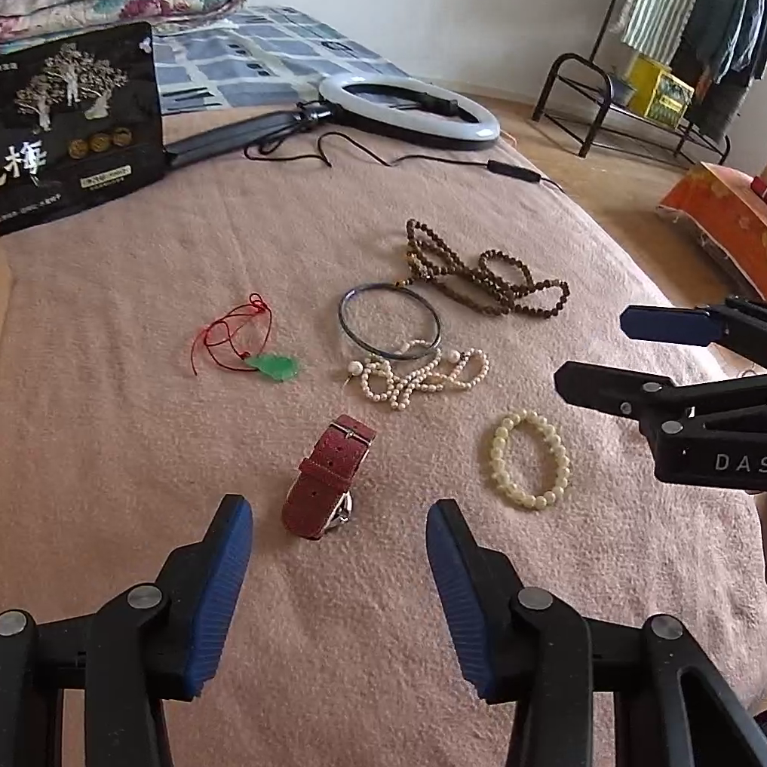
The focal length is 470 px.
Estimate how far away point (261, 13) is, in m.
1.023
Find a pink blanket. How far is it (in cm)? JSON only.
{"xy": [334, 707], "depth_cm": 16.9}
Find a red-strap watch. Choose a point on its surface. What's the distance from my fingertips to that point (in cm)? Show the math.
Where the fingertips would meet: at (333, 510), depth ≈ 13.1 cm
Red-strap watch: at (330, 477), depth ≈ 17.9 cm
Ahead = object depth - fingertip depth = 17.9 - 13.1 = 4.8 cm
Right of the fingertips ≈ -0.1 cm
Down from the fingertips ≈ -0.1 cm
Total distance = √(ahead² + right² + down²) = √(4.8² + (-0.1)² + (-0.1)²) = 4.8 cm
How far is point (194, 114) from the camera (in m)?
0.459
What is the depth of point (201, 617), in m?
0.072
